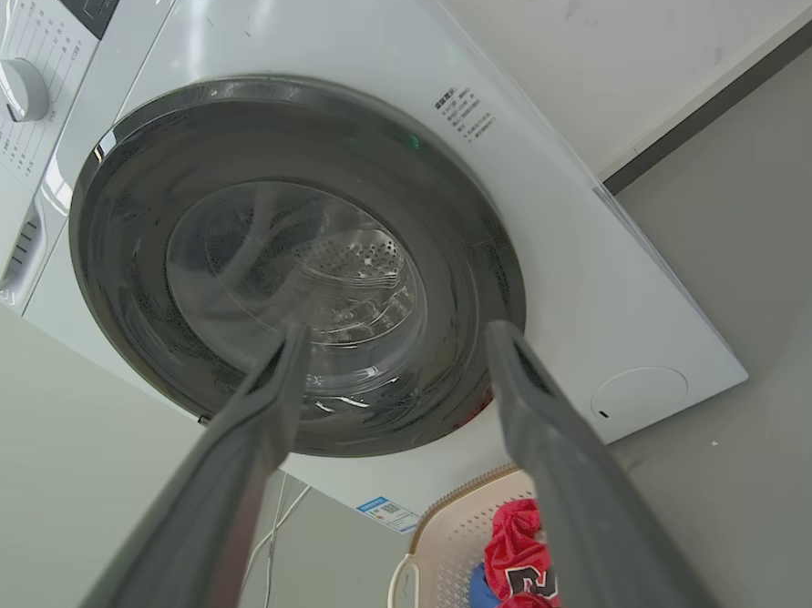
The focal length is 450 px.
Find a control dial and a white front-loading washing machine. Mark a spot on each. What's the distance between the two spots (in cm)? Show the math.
Control dial: pixel (18, 93), depth: about 40.2 cm
White front-loading washing machine: pixel (262, 161), depth: about 39.5 cm
Difference across the image: about 23.7 cm
Depth difference = 40.2 - 39.5 = 0.7 cm
Total distance = sqrt(difference across the image^2 + depth difference^2) = sqrt(23.7^2 + 0.7^2) = 23.7 cm
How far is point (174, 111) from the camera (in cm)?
35.8
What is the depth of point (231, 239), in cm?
49.6
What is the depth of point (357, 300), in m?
0.560
